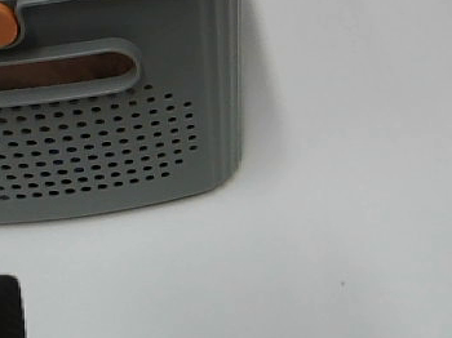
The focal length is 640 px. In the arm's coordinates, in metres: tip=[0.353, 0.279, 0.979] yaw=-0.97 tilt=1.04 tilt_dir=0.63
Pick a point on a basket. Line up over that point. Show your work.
Basket: pixel (65, 147)
Spot straight below the gripper: below the image
Error right in the image ≈ -0.107 m
Error up in the image ≈ 0.186 m
Image right, in the arm's axes = (cos(yaw), sin(yaw)) = (cos(-0.97), sin(-0.97)) = (0.565, -0.825)
Image up, in the arm's axes = (-sin(yaw), cos(yaw)) = (0.825, 0.565)
Move = error right * image right + error up * image up = -0.107 * (0.565, -0.825) + 0.186 * (0.825, 0.565) = (0.093, 0.193) m
New position = tip + move = (0.353, 0.279) + (0.093, 0.193) = (0.446, 0.472) m
Distance to move = sqrt(0.093^2 + 0.193^2) = 0.214 m
Lined up already (within 0.02 m)? 0.214 >= 0.02, so no
